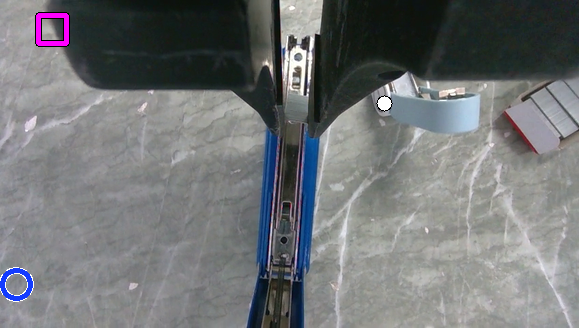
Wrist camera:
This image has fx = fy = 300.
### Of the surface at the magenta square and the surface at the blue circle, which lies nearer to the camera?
surface at the blue circle

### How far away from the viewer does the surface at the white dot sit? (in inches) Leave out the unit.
7.4

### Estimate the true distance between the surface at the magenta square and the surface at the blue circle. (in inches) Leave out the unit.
7.1

